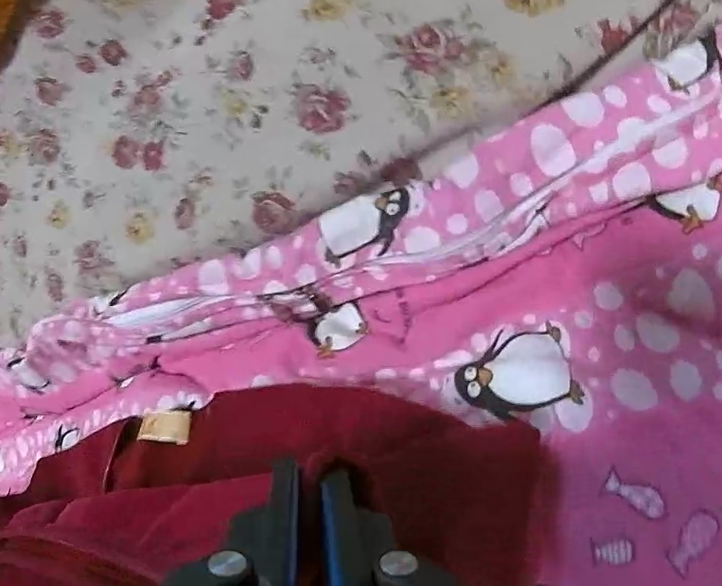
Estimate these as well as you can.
The front-to-back separation from the spot at (655, 461) back to the spot at (246, 73) is 11.1 cm.
The direct distance between the spot at (498, 47) and the spot at (310, 424) works out to 19.0 cm.
The Euclidean distance from the spot at (655, 461) to the spot at (697, 284) measures 6.9 cm.
The distance from the camera to the spot at (310, 424) comes out to 20.0 cm.
In the real scene, the spot at (253, 360) and the spot at (269, 403) are separated by 3.9 cm, point to point.
Between the spot at (498, 47) and the spot at (269, 403), the object deeper in the scene is the spot at (269, 403).
Relative to the camera, the spot at (697, 284) sits at a depth of 14.5 cm.
